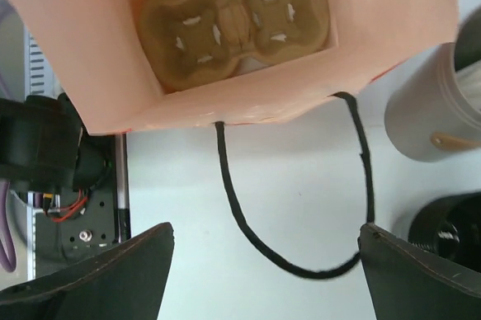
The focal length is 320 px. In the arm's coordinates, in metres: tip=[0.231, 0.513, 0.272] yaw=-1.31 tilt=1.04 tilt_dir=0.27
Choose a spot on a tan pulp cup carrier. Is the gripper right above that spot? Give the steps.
Tan pulp cup carrier: pixel (196, 35)
Going straight down, the gripper lands at: (272, 236)
Error right in the picture ~ -0.083 m
Error up in the picture ~ 0.224 m
Picture right, in the arm's axes = (cos(yaw), sin(yaw)) = (cos(-1.31), sin(-1.31)) = (0.258, -0.966)
Picture up, in the arm's axes = (-sin(yaw), cos(yaw)) = (0.966, 0.258)
Move = error right * picture right + error up * picture up = -0.083 * (0.258, -0.966) + 0.224 * (0.966, 0.258) = (0.195, 0.138) m
Target = tip + move = (0.231, 0.513) + (0.195, 0.138) = (0.426, 0.651) m
Length of the move = sqrt(0.195**2 + 0.138**2) = 0.239 m
Lined up (within 0.02 m)? 0.239 >= 0.02, so no
